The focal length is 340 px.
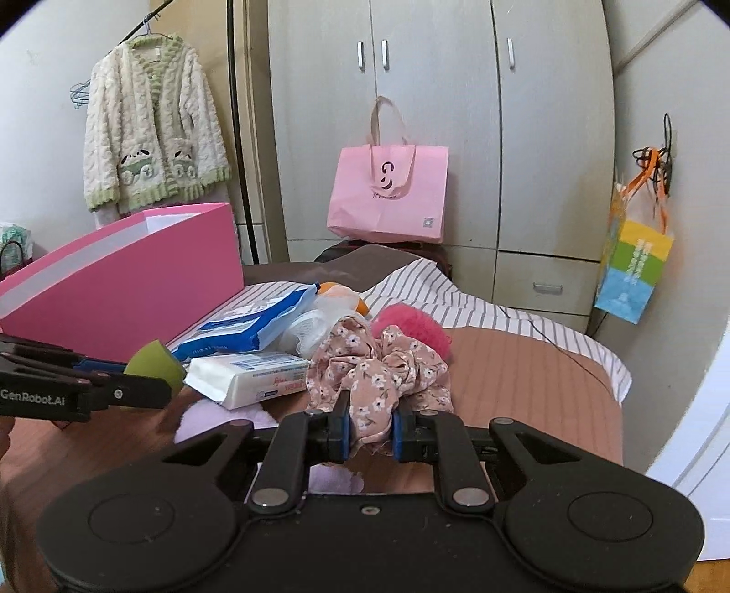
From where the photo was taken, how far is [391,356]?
0.133 m

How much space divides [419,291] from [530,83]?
0.653m

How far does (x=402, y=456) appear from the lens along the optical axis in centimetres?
9.0

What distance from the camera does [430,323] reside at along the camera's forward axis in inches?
9.06

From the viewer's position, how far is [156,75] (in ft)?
2.350

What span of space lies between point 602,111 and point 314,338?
0.873 m

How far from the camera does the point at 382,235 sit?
0.815m

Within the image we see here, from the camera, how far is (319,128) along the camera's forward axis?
0.855 meters

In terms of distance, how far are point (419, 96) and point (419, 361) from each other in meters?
0.842

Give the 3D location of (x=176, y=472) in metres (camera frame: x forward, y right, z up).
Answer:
(0.059, -0.042, -0.033)

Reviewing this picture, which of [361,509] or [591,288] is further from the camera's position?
[591,288]

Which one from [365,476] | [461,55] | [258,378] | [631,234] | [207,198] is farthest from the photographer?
[207,198]

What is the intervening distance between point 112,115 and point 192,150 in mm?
335

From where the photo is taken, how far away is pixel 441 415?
94 mm

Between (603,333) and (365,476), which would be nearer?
(365,476)

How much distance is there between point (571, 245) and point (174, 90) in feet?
4.344

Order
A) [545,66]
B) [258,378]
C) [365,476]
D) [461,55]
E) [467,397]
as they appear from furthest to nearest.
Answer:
1. [461,55]
2. [545,66]
3. [467,397]
4. [258,378]
5. [365,476]

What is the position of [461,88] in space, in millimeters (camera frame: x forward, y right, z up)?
(680, 224, 573)

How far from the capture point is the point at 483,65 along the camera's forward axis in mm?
628

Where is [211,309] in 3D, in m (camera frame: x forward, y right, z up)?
(0.331, -0.167, 0.011)

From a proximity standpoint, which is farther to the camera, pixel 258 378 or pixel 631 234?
pixel 631 234

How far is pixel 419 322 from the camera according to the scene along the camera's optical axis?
8.91 inches

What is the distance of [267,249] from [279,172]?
289 millimetres
